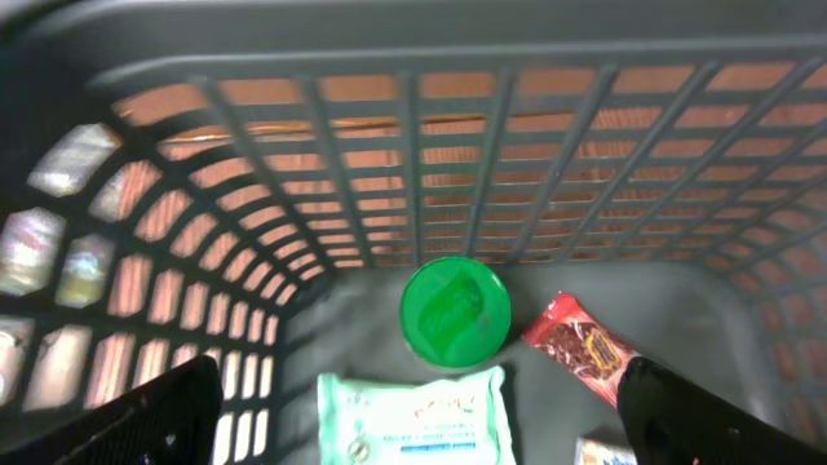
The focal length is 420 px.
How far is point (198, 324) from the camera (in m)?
0.222
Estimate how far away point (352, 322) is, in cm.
32.7
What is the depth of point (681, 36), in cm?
13.7
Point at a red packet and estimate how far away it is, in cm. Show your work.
Position in the image: (587, 349)
Endpoints: (568, 371), (601, 328)
Size in the image = sqrt((601 - 568)^2 + (371 - 328)^2) = 54 px
Actual size: about 3.9 cm
Distance = focal length * actual size / size in the image = 420 * 3.9 / 54 = 30.3 cm
